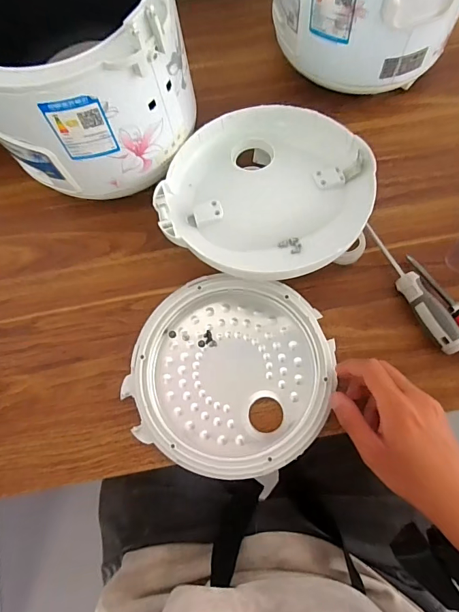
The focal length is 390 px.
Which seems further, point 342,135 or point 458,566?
point 342,135

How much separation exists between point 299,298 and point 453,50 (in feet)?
1.291

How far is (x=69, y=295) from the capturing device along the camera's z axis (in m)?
0.441

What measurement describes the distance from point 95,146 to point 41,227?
151 mm

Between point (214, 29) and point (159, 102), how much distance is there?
0.816 ft

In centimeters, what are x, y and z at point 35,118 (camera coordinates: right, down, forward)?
(-15.5, -15.0, 32.7)

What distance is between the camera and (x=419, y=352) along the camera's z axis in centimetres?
38.5

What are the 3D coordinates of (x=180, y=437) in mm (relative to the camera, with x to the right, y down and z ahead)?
(-47, 127, 381)

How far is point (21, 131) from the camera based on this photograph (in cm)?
34.5

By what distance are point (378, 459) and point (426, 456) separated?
0.036 m

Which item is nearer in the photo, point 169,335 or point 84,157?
point 84,157

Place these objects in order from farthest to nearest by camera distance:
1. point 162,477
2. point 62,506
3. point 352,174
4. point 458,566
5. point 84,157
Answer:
point 62,506
point 162,477
point 352,174
point 84,157
point 458,566

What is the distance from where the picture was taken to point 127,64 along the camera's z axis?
11.94 inches

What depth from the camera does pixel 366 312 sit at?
0.404m

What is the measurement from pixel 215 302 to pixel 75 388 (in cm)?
16.6

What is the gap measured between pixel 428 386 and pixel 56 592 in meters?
1.124

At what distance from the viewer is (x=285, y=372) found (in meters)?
0.393

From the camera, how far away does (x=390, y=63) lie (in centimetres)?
42.1

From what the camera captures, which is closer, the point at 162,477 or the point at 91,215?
the point at 91,215

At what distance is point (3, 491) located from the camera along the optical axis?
39.0 centimetres

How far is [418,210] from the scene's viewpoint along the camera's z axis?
0.430m

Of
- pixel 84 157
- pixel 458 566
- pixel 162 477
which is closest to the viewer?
pixel 458 566

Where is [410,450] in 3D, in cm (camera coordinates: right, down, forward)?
(14.1, 11.2, 29.9)
